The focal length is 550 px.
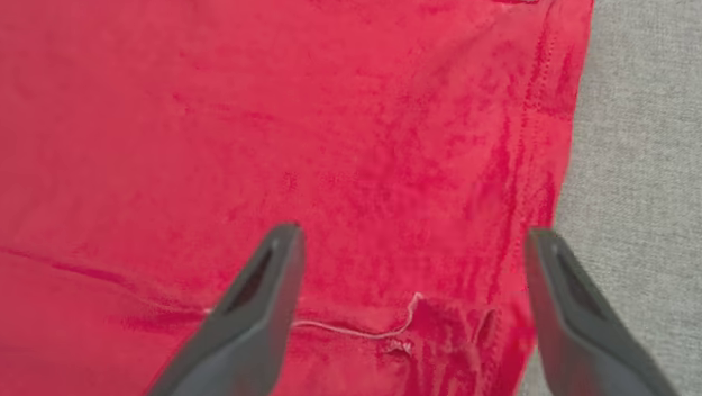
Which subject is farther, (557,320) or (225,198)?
(225,198)

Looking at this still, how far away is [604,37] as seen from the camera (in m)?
0.222

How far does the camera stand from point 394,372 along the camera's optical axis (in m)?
0.161

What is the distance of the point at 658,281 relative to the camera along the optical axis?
16.6 cm

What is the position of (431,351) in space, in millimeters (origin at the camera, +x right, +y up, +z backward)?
(24, -45, -161)

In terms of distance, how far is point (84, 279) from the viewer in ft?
0.635

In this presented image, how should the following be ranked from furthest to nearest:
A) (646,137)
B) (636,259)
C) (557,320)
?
(646,137), (636,259), (557,320)

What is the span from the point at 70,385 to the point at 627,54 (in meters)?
0.234

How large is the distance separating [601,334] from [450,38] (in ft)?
0.569

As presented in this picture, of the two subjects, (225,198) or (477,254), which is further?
(225,198)

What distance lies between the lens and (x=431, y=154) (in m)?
0.195

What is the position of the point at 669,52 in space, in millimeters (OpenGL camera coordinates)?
(130, 59, -213)

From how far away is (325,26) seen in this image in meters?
0.241

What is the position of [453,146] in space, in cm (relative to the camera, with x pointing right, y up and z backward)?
(3.7, 1.8, -19.5)

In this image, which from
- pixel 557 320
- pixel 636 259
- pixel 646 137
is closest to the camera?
pixel 557 320

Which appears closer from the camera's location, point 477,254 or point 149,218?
point 477,254

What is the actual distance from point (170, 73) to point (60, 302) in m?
0.102

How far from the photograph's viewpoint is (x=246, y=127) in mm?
217

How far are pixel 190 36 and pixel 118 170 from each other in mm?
72

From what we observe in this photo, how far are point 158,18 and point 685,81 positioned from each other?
0.230 m

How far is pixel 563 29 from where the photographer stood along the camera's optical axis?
7.99 inches

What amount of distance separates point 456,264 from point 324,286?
43 millimetres

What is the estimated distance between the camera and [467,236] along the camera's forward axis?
0.178 meters
